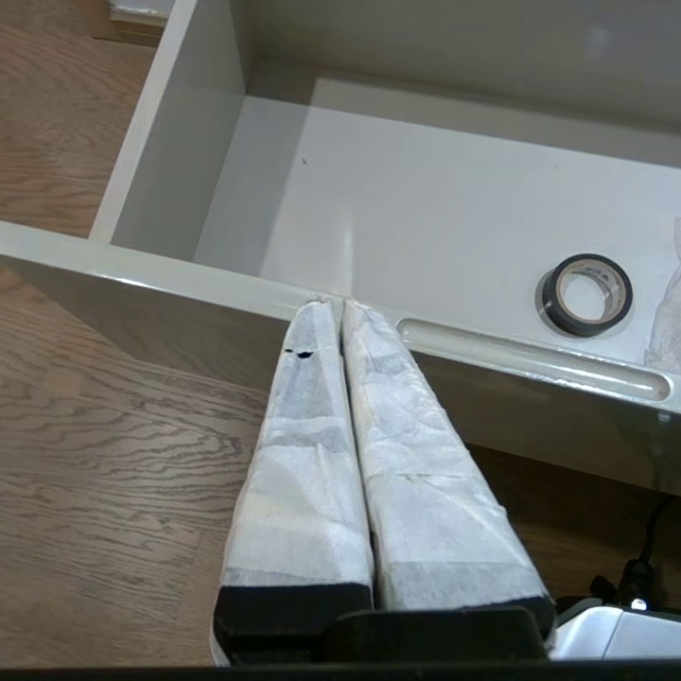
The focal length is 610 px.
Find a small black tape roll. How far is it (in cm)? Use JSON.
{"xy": [590, 266], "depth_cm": 49.3}
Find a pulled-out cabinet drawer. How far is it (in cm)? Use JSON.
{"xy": [330, 176], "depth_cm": 55.1}
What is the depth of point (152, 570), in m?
0.853
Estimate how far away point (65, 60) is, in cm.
111.0
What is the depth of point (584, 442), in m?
0.386
